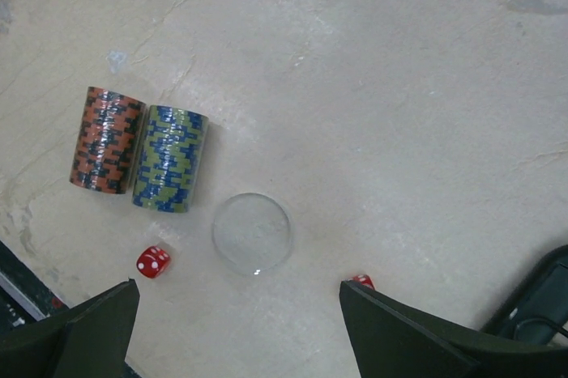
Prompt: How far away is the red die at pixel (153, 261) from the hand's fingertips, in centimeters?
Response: 12.2

